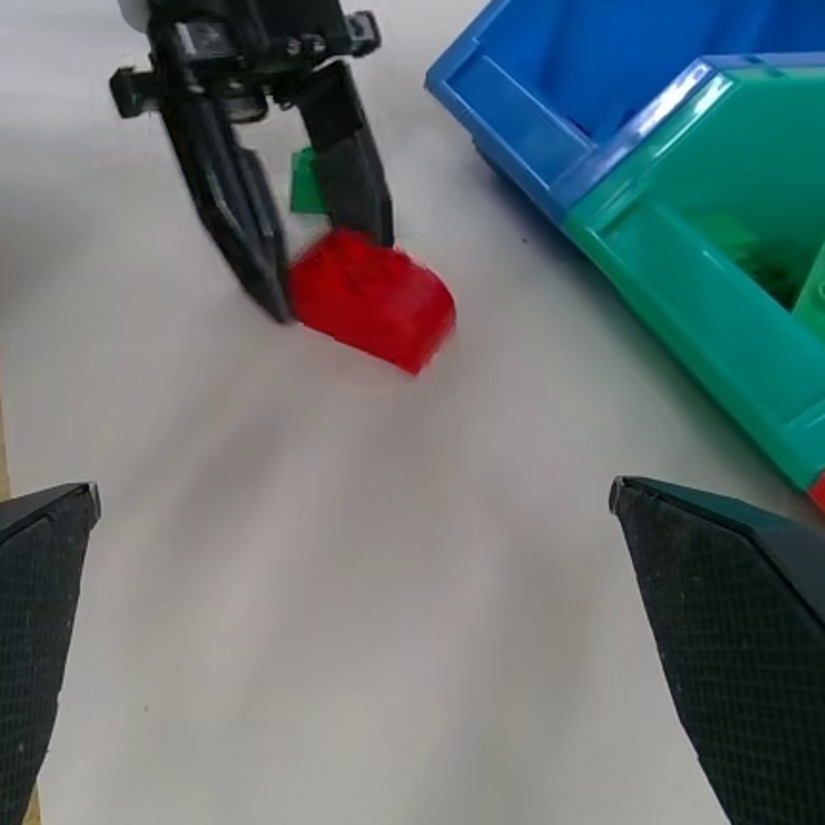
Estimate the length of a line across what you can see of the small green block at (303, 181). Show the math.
Actual span ~ 2.2 cm
Edge pixels: (298, 152), (309, 212)
Apparent span = sqrt((309 - 298)**2 + (212 - 152)**2) = 61 px
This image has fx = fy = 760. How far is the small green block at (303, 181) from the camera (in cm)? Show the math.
Depth = focal length * actual span / apparent span = 760 * 2.2 / 61 = 27.4 cm
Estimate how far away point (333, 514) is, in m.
0.206
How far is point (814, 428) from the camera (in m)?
0.195
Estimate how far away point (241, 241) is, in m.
0.227
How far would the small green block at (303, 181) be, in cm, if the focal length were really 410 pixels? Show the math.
Depth = focal length * actual span / apparent span = 410 * 2.2 / 61 = 14.8 cm
